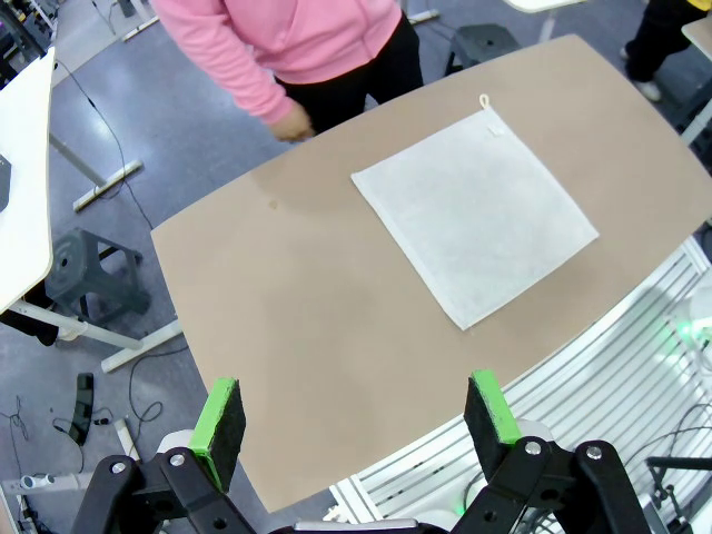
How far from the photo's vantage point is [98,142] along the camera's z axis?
209.5 centimetres

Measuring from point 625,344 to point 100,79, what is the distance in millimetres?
3343

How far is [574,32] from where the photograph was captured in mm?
2009

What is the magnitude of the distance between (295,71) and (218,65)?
230 millimetres

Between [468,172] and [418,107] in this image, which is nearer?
[468,172]

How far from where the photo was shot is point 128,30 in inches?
94.83

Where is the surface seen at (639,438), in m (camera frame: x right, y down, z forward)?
(0.607, 0.351, 0.662)

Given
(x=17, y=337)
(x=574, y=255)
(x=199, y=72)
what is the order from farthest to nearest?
(x=199, y=72), (x=17, y=337), (x=574, y=255)

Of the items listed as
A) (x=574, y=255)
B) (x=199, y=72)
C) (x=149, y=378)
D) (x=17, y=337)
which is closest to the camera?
(x=574, y=255)

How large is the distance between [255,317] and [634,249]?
0.731m

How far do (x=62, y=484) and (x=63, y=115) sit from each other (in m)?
2.592

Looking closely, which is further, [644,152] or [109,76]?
[109,76]

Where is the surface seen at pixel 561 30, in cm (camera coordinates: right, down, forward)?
(132.4, -156.8, 202.1)

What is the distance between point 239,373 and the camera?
660 millimetres

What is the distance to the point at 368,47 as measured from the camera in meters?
0.834

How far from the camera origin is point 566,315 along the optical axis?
2.078 ft

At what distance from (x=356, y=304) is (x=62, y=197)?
7.510ft

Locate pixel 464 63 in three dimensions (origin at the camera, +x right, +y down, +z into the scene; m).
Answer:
(0.466, -0.899, 1.523)

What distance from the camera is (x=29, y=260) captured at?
2.633 ft

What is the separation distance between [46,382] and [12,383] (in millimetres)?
338

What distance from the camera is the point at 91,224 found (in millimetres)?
1894

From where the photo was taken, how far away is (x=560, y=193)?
0.708 meters

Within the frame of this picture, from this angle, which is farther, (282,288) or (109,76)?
(109,76)
